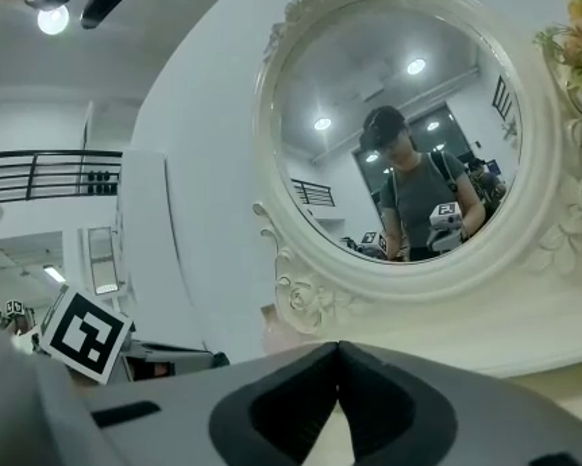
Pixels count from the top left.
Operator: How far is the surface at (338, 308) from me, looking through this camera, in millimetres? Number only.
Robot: 344
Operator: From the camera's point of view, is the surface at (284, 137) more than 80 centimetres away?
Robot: no
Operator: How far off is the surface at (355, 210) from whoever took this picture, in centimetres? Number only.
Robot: 34.1
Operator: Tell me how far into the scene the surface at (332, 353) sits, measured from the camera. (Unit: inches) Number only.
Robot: 3.6
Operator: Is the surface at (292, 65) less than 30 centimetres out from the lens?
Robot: no
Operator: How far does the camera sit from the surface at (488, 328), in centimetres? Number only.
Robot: 15.9
